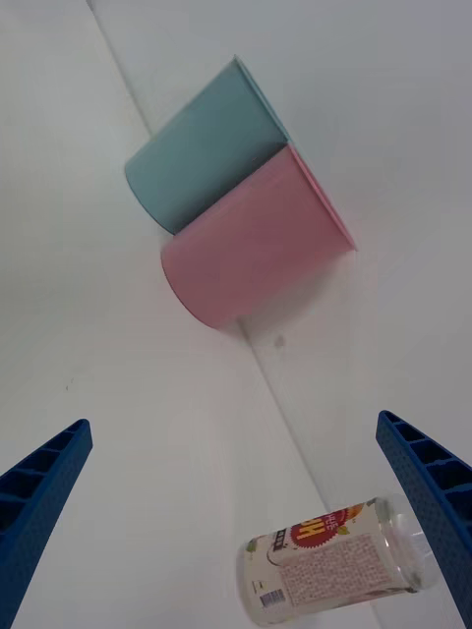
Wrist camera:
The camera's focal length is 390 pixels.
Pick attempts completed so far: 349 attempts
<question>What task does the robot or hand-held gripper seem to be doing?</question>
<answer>It may be getting ready to pick up or arrange the containers on the white surface, though the exact task isn't clear.</answer>
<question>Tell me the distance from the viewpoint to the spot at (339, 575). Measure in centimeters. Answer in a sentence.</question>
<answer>From the viewpoint of this photo, the spot at (339, 575) is 30.3 centimetres away.</answer>
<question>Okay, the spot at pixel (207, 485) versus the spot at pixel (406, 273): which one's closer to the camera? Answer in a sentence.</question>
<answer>Of the spot at pixel (207, 485) and the spot at pixel (406, 273), the lower depth value goes to the spot at pixel (207, 485).</answer>
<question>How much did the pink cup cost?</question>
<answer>Can't tell from the photo.</answer>
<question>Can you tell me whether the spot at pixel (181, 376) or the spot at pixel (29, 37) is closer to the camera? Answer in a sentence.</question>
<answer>Of the spot at pixel (181, 376) and the spot at pixel (29, 37), the camera is closer to the spot at pixel (181, 376).</answer>
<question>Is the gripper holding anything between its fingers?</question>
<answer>No, it's empty.</answer>
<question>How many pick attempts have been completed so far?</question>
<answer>So far, 349 pick attempts have been completed.</answer>
